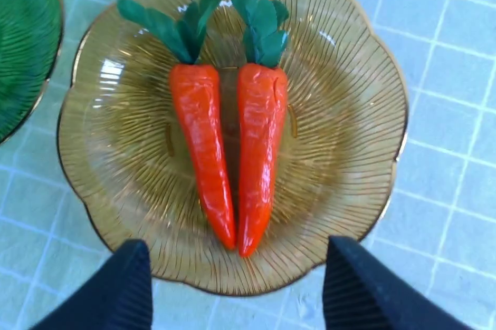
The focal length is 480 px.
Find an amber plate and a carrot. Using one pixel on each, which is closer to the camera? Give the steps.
Amber plate: pixel (121, 147), depth ~ 37.3 cm
Carrot: pixel (262, 77), depth ~ 33.6 cm
Comparison: 33.6 < 37.3
Closer to the camera: carrot
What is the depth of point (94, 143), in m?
0.36
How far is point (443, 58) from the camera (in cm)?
36.8
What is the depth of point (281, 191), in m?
0.37
